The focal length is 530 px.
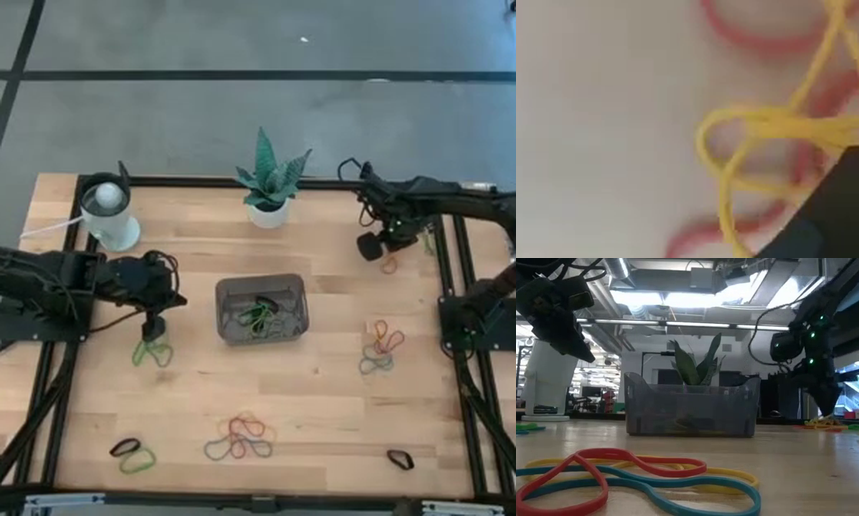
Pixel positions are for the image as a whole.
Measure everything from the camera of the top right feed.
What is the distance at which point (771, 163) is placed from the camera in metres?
0.130

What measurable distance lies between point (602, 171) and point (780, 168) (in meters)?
0.042

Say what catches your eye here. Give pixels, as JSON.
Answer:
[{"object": "yellow rubber band", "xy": [851, 125]}]

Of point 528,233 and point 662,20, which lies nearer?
point 662,20

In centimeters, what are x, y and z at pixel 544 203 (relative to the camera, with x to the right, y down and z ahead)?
(-3.2, 1.7, 13.8)

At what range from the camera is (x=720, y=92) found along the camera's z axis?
12.4 cm

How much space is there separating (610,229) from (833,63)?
0.068 m

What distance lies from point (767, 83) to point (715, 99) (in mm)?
13

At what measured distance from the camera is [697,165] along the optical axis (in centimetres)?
13.2

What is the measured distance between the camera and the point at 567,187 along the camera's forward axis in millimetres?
136

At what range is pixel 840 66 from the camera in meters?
0.119

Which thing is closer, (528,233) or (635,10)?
(635,10)

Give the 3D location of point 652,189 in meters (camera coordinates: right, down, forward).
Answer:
(-0.007, 0.014, 0.135)

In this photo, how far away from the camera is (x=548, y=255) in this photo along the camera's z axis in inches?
5.66

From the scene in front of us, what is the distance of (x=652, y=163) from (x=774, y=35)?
0.138ft

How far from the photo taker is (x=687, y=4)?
11.6 cm

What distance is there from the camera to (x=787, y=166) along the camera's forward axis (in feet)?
0.427
